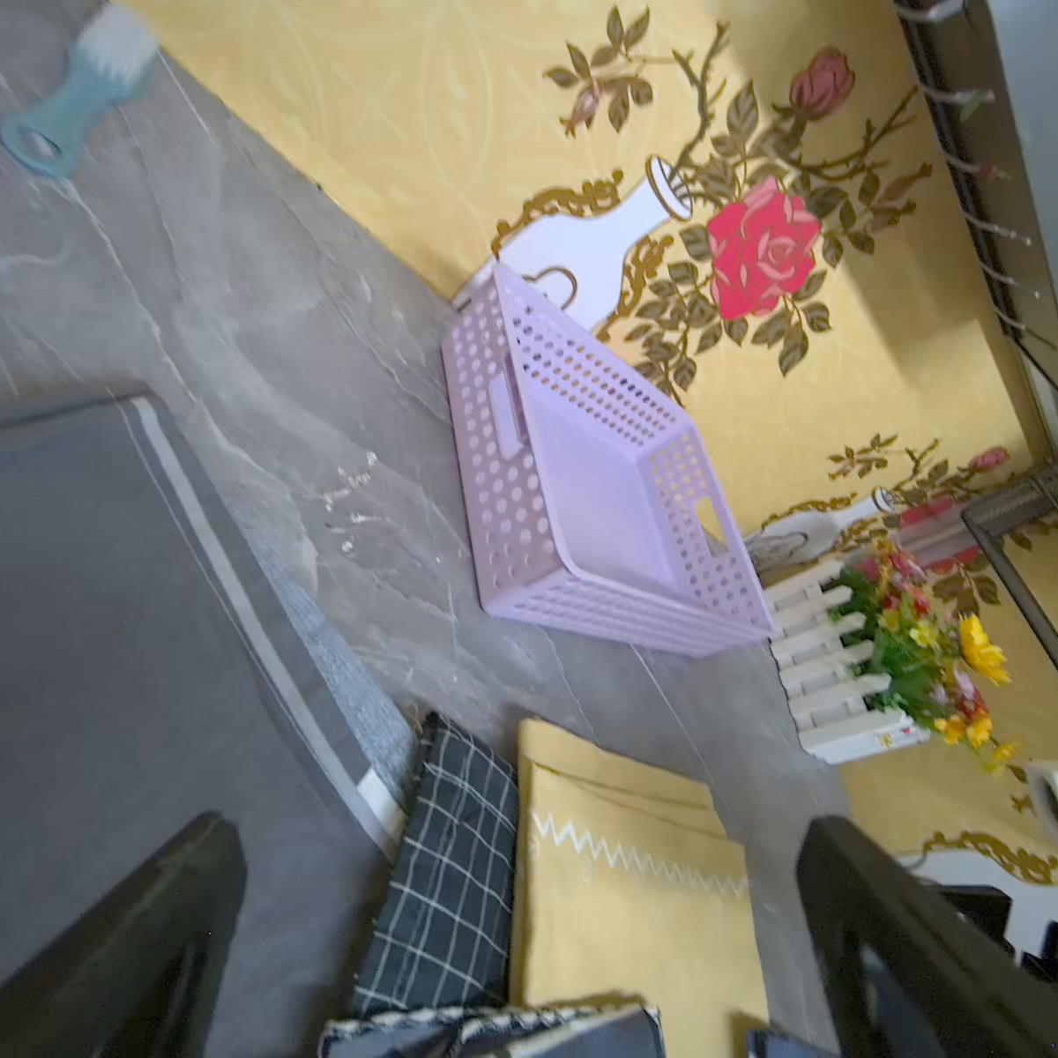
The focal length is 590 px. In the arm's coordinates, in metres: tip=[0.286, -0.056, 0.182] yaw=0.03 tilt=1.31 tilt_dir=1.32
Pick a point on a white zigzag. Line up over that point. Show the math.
White zigzag: pixel (622, 853)
Spot straight below the gripper: (130, 952)
Offset right in the image ≈ 0.250 m
Offset up in the image ≈ 0.063 m
Image right, in the arm's axes = (cos(yaw), sin(yaw)) = (cos(0.03), sin(0.03)) = (1.000, 0.030)
Image up, in the arm's axes = (-sin(yaw), cos(yaw)) = (-0.030, 1.000)
Move = offset right * image right + offset up * image up = 0.250 * (1.000, 0.030) + 0.063 * (-0.030, 1.000) = (0.248, 0.071) m
New position = tip + move = (0.286, -0.056) + (0.248, 0.071) = (0.534, 0.015) m
Distance to move = sqrt(0.248^2 + 0.071^2) = 0.258 m
Already lined up (within 0.02 m)? 0.258 >= 0.02, so no
